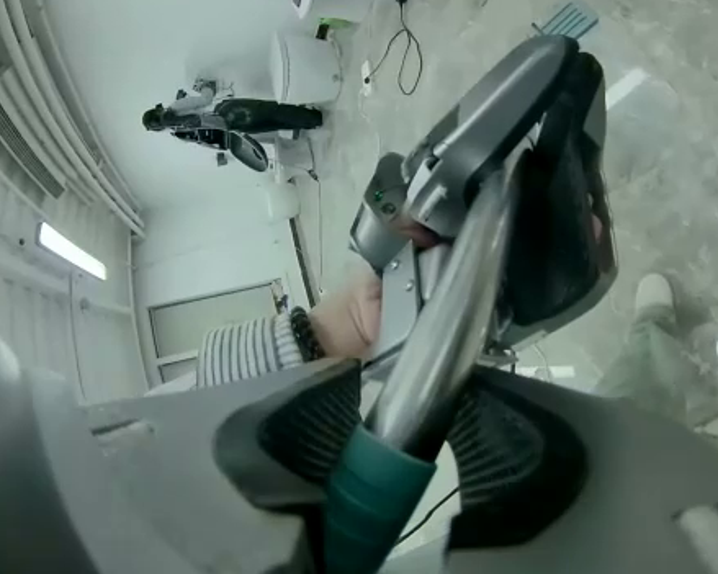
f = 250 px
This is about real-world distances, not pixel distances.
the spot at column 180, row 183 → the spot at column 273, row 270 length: 1.89 m
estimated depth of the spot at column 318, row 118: 1.94 m
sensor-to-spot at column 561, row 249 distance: 0.08 m
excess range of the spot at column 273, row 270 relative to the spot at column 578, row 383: 3.29 m
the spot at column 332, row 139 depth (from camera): 1.88 m
